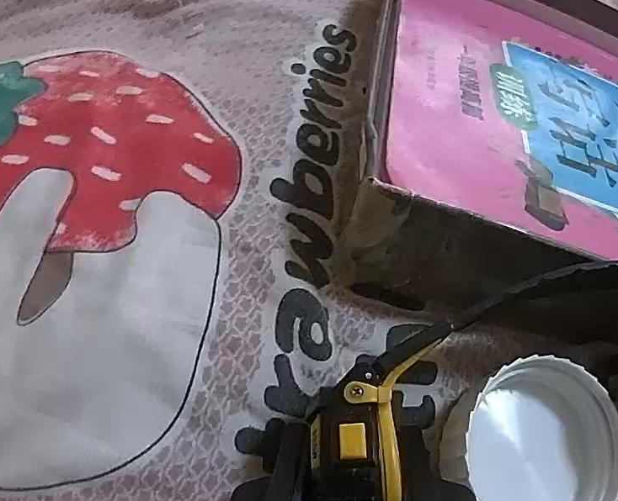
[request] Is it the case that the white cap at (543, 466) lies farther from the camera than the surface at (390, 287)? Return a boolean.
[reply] False
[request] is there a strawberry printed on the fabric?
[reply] yes, on the left
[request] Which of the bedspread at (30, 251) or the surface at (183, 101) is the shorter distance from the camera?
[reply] The bedspread at (30, 251).
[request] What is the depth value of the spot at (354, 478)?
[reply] Around 8.5 cm.
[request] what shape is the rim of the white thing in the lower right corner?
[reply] round, with a ridged edge
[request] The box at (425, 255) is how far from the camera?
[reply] Around 13.0 cm.
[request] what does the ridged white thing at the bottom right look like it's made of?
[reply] It looks like plastic.
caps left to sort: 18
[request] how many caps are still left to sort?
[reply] 18 caps
